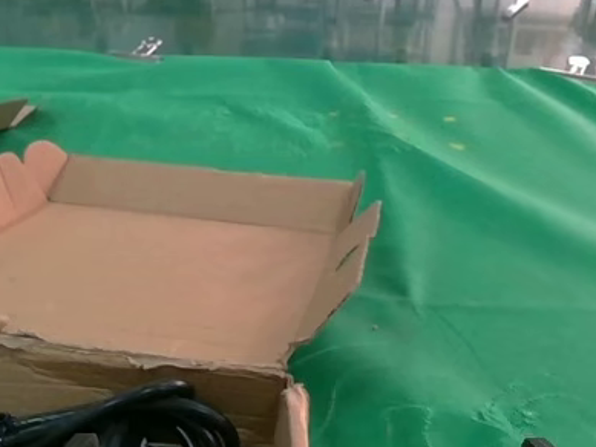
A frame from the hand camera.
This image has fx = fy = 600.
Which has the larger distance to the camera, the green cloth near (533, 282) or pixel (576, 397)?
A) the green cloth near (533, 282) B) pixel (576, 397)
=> A) the green cloth near (533, 282)
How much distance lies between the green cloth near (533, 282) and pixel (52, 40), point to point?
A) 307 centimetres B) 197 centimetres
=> A) 307 centimetres
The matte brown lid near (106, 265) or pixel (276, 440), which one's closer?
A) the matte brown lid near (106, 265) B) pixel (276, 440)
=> B) pixel (276, 440)
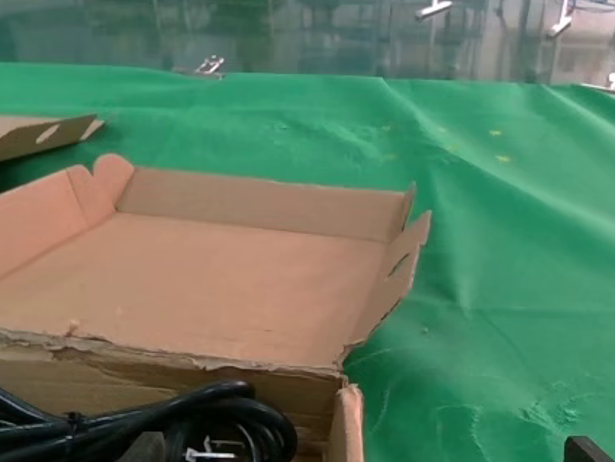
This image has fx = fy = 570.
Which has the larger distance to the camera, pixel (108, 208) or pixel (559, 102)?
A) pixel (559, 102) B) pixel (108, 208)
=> A) pixel (559, 102)
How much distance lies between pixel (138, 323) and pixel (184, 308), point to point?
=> 3 centimetres
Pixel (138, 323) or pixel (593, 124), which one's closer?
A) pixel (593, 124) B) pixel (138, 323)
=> B) pixel (138, 323)
